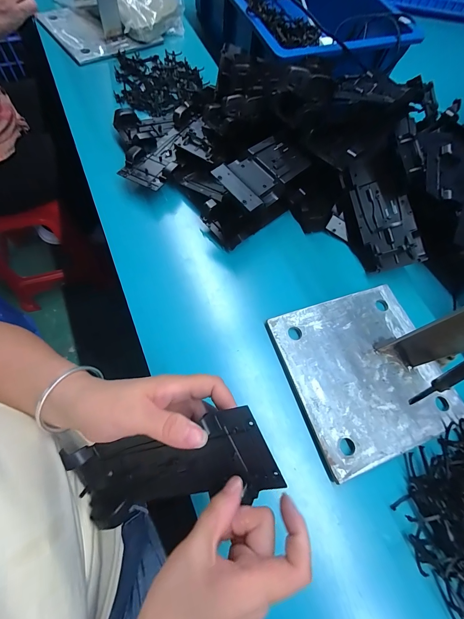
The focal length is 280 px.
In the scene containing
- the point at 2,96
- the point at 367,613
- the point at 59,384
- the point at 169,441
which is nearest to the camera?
the point at 169,441

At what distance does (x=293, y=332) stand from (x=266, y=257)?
0.121 m

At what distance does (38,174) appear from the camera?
2.183 feet

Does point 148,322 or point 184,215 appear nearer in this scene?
point 148,322

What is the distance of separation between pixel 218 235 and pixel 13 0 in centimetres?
51.2

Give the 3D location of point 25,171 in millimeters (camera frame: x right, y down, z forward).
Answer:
(-487, -326, 644)

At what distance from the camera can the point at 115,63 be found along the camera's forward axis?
542 mm

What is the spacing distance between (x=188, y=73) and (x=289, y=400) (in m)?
0.631

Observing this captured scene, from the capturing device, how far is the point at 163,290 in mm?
375

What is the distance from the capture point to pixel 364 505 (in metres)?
0.300

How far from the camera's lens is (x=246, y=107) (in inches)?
14.86

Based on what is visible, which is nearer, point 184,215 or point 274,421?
point 274,421

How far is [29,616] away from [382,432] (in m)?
0.330

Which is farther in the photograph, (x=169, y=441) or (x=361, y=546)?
(x=361, y=546)

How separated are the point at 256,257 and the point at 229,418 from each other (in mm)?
264

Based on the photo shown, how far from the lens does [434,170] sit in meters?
0.365

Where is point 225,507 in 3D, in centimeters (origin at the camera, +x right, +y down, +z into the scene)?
(-0.5, 13.3, 19.1)

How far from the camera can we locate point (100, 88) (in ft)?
1.734

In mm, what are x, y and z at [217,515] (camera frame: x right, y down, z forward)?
(-10, 137, 189)

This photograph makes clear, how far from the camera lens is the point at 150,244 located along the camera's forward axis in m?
0.402

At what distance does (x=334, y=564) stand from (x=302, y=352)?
0.677 ft

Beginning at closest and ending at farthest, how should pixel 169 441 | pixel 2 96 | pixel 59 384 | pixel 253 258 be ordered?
pixel 169 441 → pixel 59 384 → pixel 253 258 → pixel 2 96

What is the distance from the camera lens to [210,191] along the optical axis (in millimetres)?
409
